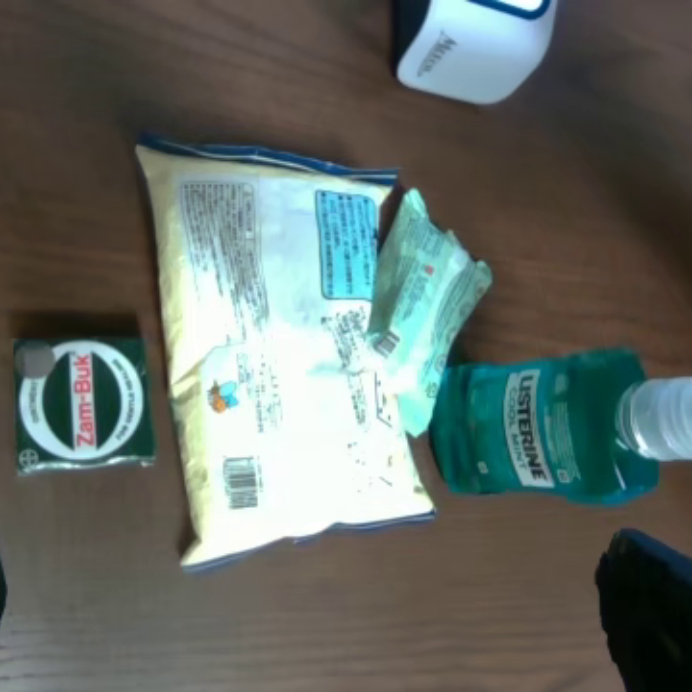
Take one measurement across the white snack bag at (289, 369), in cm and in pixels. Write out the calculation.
Real span ≈ 19.3 cm
Edge pixels: (265, 150), (308, 534)
Span in the image = √((308 − 265)² + (534 − 150)²) = 386 px
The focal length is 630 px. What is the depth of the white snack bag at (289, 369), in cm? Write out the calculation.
Depth = focal length × real span ÷ span in the image = 630 × 19.3 ÷ 386 = 31.5 cm
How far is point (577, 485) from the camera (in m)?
0.283
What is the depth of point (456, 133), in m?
0.427
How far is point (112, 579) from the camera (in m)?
0.307
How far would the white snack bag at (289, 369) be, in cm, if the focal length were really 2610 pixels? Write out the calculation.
Depth = focal length × real span ÷ span in the image = 2610 × 19.3 ÷ 386 = 130.5 cm
